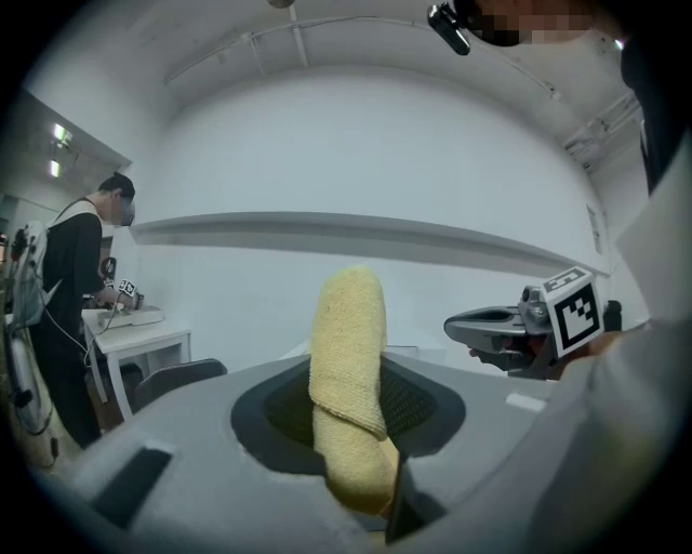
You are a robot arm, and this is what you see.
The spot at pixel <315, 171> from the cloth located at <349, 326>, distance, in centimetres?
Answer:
82.8 centimetres
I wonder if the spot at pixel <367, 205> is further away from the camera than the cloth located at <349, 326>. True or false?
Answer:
true
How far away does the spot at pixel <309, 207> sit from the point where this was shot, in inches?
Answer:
27.4 inches
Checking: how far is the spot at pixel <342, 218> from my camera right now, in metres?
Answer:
0.728 metres
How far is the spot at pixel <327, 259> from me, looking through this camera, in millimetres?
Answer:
834 millimetres
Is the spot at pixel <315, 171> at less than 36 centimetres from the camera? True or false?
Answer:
false
